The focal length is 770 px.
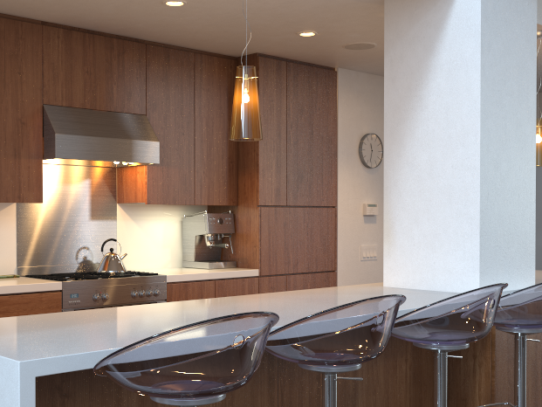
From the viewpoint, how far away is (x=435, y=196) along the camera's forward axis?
4230 millimetres

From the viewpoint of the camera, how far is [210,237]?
5917 millimetres

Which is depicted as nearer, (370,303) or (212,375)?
(212,375)

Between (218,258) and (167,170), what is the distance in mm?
959

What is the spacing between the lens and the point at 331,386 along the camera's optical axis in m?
2.56

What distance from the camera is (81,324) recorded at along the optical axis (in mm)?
2816

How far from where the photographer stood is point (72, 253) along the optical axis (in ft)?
17.7

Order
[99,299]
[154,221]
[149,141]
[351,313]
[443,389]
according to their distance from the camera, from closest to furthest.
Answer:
[351,313] → [443,389] → [99,299] → [149,141] → [154,221]

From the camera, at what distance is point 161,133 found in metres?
5.50

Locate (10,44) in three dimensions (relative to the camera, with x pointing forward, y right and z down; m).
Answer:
(4.69, -1.60, -0.98)

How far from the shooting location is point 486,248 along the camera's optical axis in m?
4.09

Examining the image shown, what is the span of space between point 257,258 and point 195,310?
2.62 meters

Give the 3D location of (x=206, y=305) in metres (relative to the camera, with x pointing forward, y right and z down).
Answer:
(3.47, -0.29, 0.46)

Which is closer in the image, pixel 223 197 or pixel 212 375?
pixel 212 375

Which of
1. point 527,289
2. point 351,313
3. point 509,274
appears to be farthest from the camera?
point 509,274

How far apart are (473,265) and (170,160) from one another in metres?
2.40

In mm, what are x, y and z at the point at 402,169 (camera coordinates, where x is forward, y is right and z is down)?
(4380, 732, -191)

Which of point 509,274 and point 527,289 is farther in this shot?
point 509,274

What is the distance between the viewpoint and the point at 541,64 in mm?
6500

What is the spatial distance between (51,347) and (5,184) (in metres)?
2.58

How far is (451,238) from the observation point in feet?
13.6

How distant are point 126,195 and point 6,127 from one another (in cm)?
115

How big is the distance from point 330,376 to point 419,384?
1.52 meters
